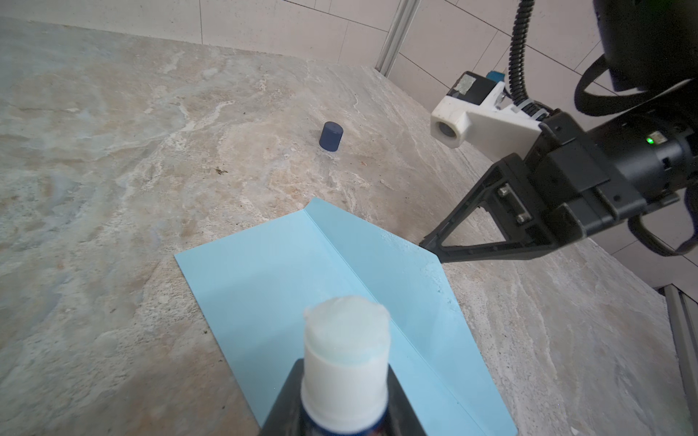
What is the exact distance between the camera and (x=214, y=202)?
8.04 inches

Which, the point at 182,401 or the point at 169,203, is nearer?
the point at 182,401

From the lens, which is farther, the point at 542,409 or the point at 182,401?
the point at 542,409

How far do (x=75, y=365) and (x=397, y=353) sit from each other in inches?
7.16

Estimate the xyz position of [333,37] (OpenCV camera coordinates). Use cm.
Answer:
(-0.7, -40.8, 54.5)

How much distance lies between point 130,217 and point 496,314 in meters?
0.32

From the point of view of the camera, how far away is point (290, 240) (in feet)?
0.67

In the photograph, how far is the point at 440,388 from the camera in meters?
0.17

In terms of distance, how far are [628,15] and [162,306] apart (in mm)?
311

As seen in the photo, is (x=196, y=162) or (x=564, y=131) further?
(x=196, y=162)

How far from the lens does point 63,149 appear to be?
18.7cm

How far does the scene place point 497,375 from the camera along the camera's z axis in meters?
0.19

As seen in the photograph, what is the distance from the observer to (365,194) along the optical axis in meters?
0.28

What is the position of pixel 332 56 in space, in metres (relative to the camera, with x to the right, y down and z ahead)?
(-0.012, -0.386, 0.571)

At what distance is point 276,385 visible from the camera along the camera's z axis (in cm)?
13.9

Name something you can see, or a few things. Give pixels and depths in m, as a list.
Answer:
- glue stick (345,362): 0.058 m

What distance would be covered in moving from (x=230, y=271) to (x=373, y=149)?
0.27m

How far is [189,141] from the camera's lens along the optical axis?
0.780 feet
